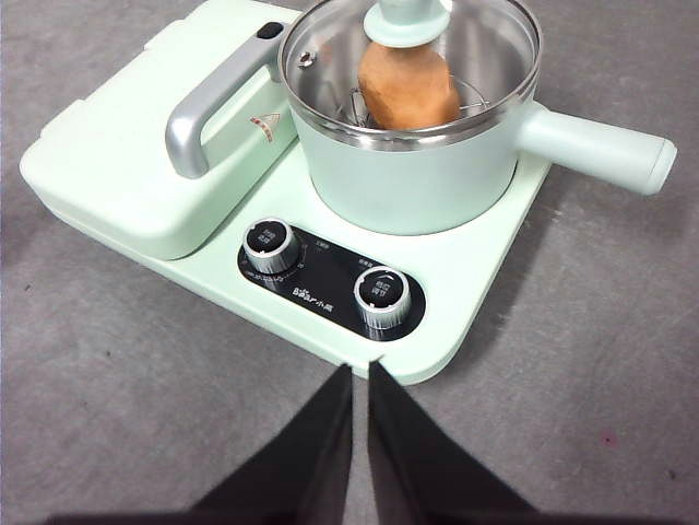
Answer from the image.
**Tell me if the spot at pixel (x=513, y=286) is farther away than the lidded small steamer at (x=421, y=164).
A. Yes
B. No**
A

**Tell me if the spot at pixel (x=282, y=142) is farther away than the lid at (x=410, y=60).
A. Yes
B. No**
A

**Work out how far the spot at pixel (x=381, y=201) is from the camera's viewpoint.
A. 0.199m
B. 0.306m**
B

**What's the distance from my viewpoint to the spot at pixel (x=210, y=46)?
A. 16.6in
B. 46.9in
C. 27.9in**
A

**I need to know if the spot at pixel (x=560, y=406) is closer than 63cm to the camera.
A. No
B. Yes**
B

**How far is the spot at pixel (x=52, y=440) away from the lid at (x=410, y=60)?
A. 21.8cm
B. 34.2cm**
B

